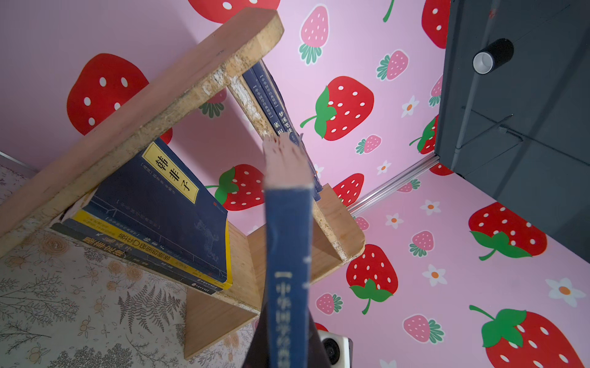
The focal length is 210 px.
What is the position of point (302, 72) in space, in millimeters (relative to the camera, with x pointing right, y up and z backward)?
(38, 265, -483)

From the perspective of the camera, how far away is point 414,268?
690mm

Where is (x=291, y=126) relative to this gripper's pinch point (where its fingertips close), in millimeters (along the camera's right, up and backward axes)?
(6, 121, -136)

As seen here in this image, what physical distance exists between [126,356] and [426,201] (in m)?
0.955

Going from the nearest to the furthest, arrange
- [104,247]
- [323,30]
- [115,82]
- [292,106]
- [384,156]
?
1. [104,247]
2. [115,82]
3. [323,30]
4. [292,106]
5. [384,156]

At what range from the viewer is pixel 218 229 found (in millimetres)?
342

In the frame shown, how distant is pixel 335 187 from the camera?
0.786 meters

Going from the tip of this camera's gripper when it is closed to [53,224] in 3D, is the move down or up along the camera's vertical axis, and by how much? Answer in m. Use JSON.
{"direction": "up", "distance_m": 0.025}

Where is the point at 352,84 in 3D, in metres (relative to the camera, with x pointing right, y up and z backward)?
(0.174, 0.271, -0.543)

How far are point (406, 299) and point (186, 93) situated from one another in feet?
2.556

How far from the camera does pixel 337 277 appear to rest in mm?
786

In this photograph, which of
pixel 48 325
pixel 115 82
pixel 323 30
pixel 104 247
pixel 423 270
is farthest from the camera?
pixel 423 270

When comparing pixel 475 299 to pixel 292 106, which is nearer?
pixel 292 106

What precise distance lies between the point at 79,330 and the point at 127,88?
402 millimetres

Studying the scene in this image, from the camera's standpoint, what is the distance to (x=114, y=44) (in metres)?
0.350

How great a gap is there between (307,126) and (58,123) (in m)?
0.523

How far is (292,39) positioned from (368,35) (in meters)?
0.190

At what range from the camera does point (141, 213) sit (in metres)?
0.220

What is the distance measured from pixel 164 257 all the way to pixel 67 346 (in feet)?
0.843

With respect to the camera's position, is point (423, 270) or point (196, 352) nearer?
point (196, 352)

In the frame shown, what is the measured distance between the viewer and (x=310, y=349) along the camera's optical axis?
2.46 inches

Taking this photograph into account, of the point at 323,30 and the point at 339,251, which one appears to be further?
the point at 323,30

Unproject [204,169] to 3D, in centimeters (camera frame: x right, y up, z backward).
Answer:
(-22.1, 6.0, -55.4)

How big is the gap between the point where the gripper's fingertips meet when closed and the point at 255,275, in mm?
436

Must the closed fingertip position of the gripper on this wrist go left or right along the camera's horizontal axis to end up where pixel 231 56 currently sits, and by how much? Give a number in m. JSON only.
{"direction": "left", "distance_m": 0.041}

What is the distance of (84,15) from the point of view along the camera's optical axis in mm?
318

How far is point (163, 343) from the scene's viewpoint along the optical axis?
17.59 inches
